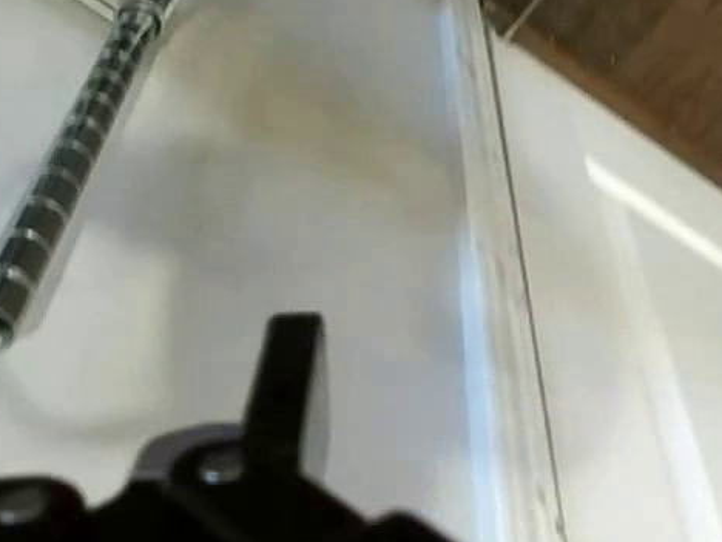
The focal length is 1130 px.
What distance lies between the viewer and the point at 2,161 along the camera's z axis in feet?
1.97

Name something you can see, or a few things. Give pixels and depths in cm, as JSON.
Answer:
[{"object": "chrome shelf post", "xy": [65, 156], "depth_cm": 59.5}]

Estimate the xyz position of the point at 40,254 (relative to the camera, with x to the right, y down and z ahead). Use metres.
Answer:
(-0.146, -0.008, 0.530)

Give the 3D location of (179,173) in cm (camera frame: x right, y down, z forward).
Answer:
(-10.9, -5.9, 69.1)

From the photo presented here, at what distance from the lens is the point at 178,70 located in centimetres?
78.5

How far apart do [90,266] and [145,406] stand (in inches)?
3.59

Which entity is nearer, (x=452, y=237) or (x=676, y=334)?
(x=452, y=237)

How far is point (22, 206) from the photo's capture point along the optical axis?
0.56 meters

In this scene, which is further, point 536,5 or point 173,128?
point 536,5

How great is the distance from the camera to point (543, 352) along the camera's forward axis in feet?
2.65

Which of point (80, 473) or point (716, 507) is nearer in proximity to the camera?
point (80, 473)

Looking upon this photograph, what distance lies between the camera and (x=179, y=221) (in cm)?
65.6

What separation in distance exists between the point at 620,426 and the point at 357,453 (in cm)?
27.5

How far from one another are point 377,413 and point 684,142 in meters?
0.94

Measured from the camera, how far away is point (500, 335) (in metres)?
0.78

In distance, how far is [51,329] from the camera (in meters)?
0.53

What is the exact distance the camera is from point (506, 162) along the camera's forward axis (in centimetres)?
101.4

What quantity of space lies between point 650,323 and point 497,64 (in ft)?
1.29
